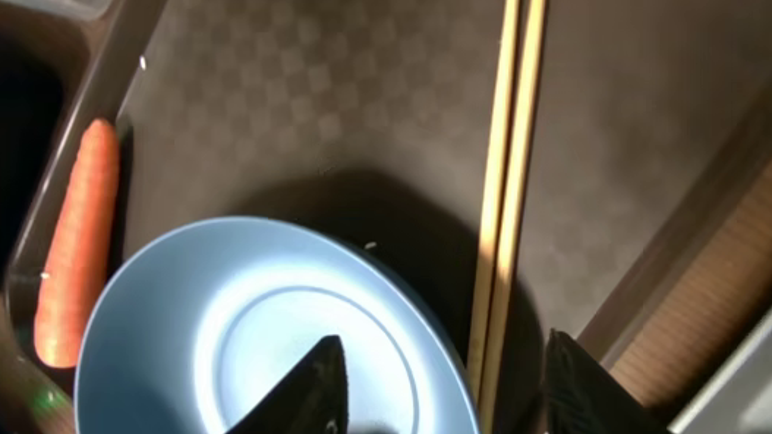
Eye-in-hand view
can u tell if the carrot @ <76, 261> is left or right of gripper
left

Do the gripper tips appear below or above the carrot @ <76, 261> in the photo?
below

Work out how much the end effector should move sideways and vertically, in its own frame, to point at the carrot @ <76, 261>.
20.5 centimeters to the left, then 6.6 centimeters down

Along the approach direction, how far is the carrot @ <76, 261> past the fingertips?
14.7 centimeters

